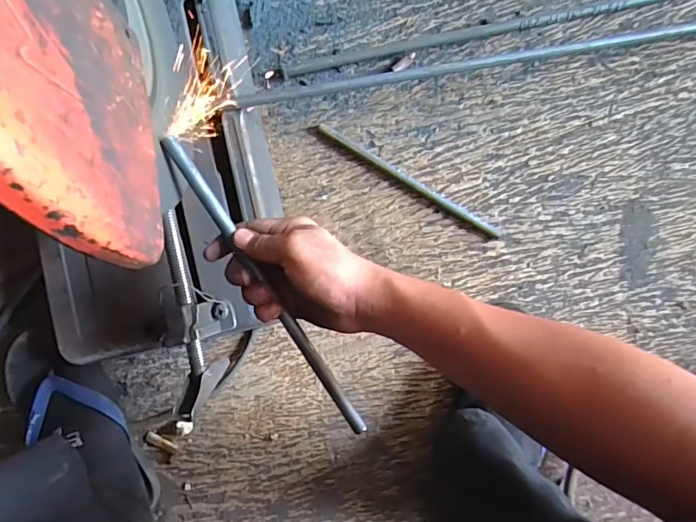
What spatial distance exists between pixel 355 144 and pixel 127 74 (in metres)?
0.331

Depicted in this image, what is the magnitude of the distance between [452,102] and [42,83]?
1.492ft

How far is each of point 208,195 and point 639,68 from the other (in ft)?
1.712

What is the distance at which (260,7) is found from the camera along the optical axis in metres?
0.554

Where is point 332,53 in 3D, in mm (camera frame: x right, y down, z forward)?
(-19, -252, 548)

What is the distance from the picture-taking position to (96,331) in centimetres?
48.2

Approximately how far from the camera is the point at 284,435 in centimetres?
54.1

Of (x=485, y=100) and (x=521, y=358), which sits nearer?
(x=521, y=358)

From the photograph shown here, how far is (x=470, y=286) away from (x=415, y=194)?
0.128 meters

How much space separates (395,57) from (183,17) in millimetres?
244

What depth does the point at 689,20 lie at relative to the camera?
0.527m

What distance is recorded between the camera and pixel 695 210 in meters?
0.525

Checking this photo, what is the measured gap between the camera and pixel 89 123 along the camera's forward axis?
0.672ft

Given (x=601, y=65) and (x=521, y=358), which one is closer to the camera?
(x=521, y=358)

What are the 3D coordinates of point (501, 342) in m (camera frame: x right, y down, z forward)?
(0.088, 0.047, 0.260)

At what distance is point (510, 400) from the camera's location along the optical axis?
0.269 m

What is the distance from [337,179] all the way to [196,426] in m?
0.342

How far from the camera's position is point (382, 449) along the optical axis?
21.07 inches

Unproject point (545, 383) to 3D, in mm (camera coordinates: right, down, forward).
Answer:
(106, 66, 243)

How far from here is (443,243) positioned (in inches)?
21.25
